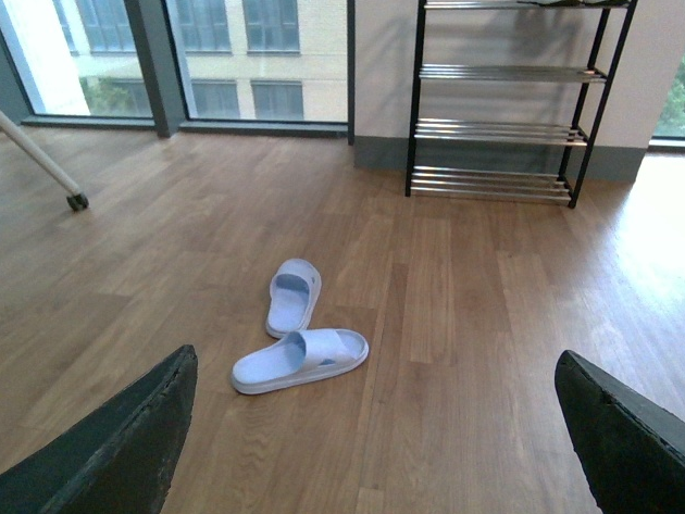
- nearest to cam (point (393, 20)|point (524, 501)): point (524, 501)
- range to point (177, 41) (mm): 1958
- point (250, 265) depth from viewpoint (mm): 1052
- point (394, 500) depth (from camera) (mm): 570
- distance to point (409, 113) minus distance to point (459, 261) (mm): 353
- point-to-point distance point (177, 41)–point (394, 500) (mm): 2070
